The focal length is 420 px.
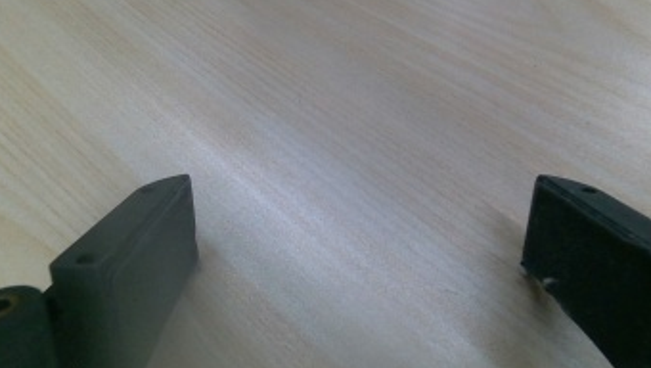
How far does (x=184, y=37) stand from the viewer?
0.140 m

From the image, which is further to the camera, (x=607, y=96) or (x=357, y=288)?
(x=607, y=96)

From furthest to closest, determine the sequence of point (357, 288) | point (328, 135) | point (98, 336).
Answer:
point (328, 135)
point (357, 288)
point (98, 336)

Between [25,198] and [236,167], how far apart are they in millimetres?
57

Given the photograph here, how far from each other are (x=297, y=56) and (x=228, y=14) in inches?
1.26

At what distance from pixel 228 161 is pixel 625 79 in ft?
0.416

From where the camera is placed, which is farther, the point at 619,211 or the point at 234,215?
the point at 234,215

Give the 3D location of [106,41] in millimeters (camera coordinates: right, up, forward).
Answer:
(-75, 49, 139)

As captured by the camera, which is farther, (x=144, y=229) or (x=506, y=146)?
(x=506, y=146)

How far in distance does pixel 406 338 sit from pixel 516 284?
0.099 feet

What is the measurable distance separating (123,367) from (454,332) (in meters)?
0.069

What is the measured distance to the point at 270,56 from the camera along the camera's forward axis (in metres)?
0.136

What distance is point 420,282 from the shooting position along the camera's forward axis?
10.2 cm

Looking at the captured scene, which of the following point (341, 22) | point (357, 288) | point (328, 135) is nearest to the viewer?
point (357, 288)

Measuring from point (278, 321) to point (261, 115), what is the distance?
0.059 meters

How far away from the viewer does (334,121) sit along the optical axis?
124 millimetres

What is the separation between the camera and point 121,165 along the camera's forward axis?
11.7 cm

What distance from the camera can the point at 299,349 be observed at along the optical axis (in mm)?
95

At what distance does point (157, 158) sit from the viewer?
0.118 meters

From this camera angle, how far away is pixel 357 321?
0.320ft

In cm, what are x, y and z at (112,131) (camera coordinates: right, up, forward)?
(-6.3, 1.6, 12.2)

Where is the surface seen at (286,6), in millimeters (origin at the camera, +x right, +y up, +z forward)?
(-14, 63, 147)

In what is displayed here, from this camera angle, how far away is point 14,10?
146 millimetres
